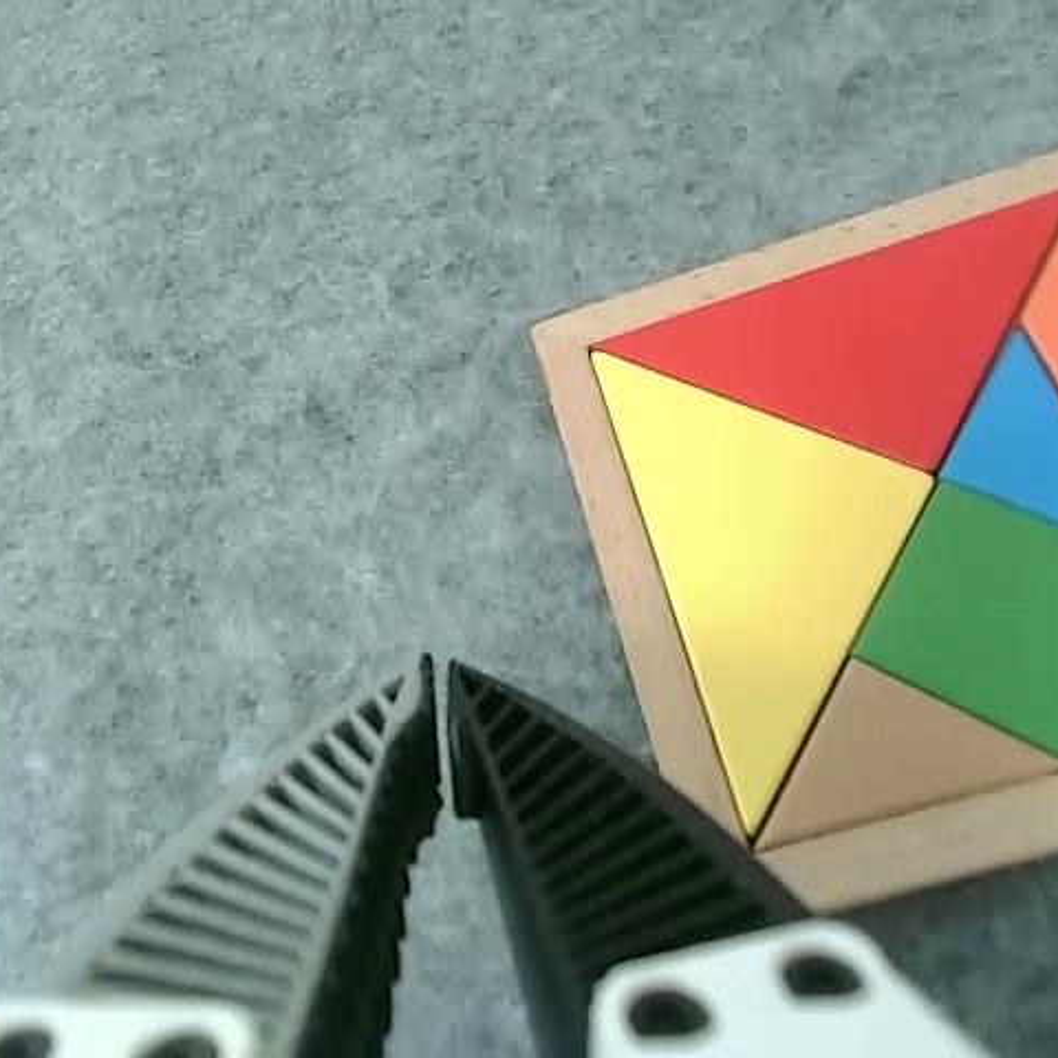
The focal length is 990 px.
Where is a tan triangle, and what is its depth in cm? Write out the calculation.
Location: (891, 750)
Edge pixels: (876, 671), (912, 810)
Apparent span = sqrt((912 - 876)**2 + (810 - 671)**2) = 144 px
Physical span ~ 2.2 cm
Depth = focal length * physical span / apparent span = 990 * 2.2 / 144 = 15.1 cm
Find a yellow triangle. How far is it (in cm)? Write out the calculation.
Location: (779, 523)
Edge pixels: (667, 595), (915, 514)
Apparent span = sqrt((915 - 667)**2 + (595 - 514)**2) = 261 px
Physical span ~ 4.4 cm
Depth = focal length * physical span / apparent span = 990 * 4.4 / 261 = 16.7 cm
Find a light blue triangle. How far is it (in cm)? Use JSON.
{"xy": [1023, 450], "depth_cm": 17.1}
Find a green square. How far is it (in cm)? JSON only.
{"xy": [1008, 616], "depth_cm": 15.9}
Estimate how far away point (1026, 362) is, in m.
0.18
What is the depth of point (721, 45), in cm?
24.2
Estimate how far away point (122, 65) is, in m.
0.29
